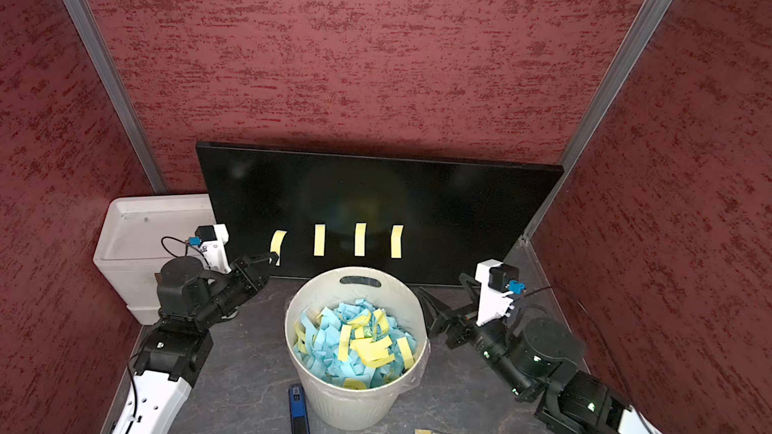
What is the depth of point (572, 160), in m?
1.03
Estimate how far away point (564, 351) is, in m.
0.42
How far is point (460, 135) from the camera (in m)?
1.00
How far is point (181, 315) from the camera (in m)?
0.51
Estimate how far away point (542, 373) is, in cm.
44.3
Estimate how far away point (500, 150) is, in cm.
103.9
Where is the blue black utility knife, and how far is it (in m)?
(298, 406), 0.830 m
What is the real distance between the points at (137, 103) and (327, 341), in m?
0.78
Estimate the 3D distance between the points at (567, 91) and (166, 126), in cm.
104.1
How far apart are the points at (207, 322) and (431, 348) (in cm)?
38.1
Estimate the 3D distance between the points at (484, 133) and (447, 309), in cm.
67.0
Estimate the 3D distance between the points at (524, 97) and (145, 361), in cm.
101.0
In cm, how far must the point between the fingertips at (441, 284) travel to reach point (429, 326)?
8.5
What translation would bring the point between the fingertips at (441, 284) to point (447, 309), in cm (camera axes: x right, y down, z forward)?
-1.5, 3.1, -8.5
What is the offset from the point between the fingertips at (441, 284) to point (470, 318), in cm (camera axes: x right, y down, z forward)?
1.5, 4.3, -9.3
